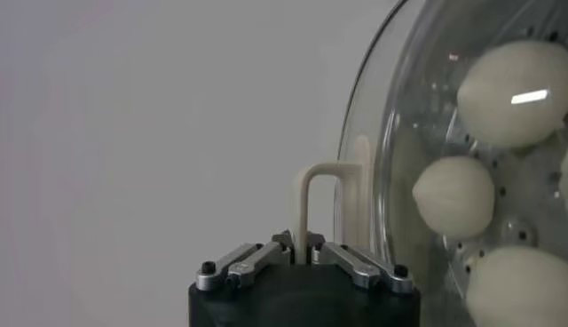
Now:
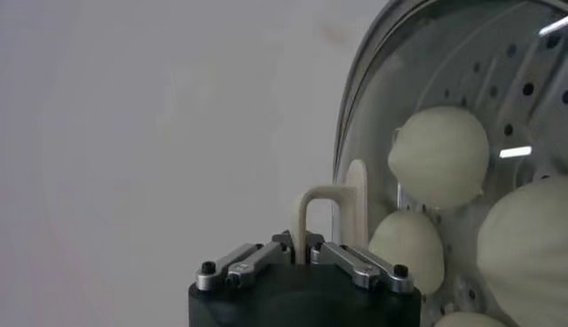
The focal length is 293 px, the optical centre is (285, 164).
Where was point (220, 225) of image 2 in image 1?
[249, 167]
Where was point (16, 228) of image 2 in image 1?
[53, 147]
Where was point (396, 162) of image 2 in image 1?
[466, 95]
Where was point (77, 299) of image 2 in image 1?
[107, 220]
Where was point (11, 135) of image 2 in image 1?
[50, 54]
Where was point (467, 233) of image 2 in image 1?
[529, 174]
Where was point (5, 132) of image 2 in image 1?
[45, 51]
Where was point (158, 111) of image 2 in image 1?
[197, 46]
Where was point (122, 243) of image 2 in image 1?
[152, 173]
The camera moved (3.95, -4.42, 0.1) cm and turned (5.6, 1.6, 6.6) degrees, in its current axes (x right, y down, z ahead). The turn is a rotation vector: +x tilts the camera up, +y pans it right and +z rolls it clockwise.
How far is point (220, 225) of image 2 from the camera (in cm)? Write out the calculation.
Same point in image 1: (249, 167)
Lens distortion: small
With the camera's turn undone = (249, 167) rotated by (-5.6, -1.6, -6.6) degrees = (243, 200)
Disparity in y = 200 − 225 = -25 px
Pixels from centre = 200 − 164 = 36 px
Depth = (focal length × move down − pixels from centre × move ahead) / disparity = (293 × (-4.42) − 36 × 0.1) / (-25) = (-1295.06 − 3.6) / (-25) = -1298.66 / (-25) = 51.9 cm
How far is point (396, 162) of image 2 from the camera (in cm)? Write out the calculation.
Same point in image 1: (466, 95)
Lens distortion: small
With the camera's turn undone = (466, 95) rotated by (-5.6, -1.6, -6.6) degrees = (444, 106)
Disparity in y = 106 − 162 = -56 px
Pixels from centre = 106 − 164 = -58 px
Depth = (focal length × move down − pixels from centre × move ahead) / disparity = (293 × (-4.42) − (-58) × 0.1) / (-56) = (-1295.06 − (-5.8)) / (-56) = -1289.26 / (-56) = 23.0 cm
